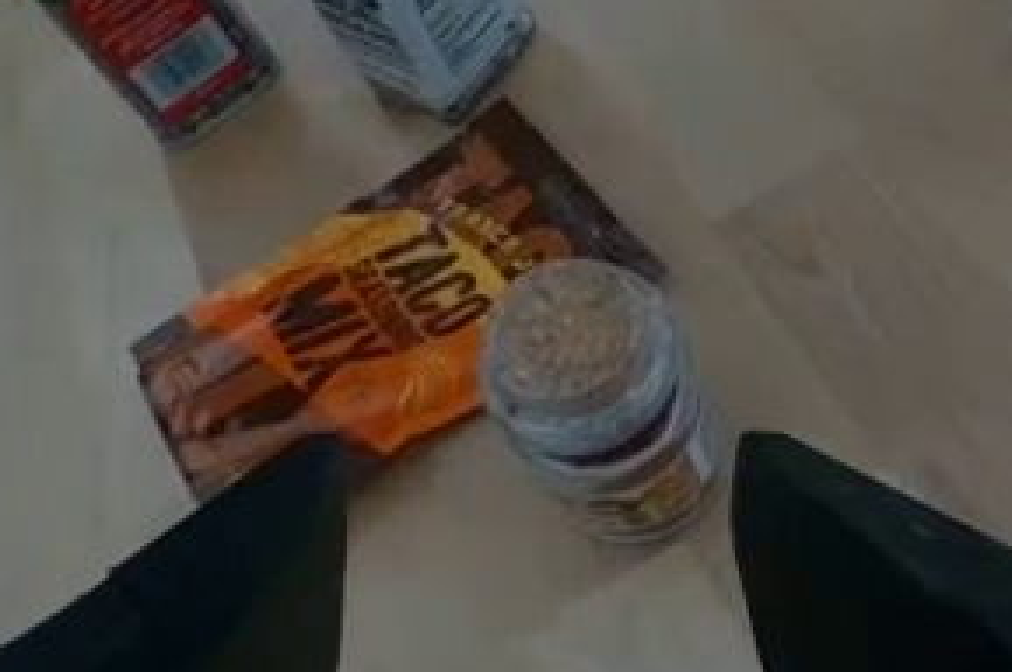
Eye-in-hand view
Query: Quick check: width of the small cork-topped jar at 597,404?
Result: 3.6 cm
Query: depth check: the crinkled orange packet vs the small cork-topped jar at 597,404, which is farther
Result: the crinkled orange packet
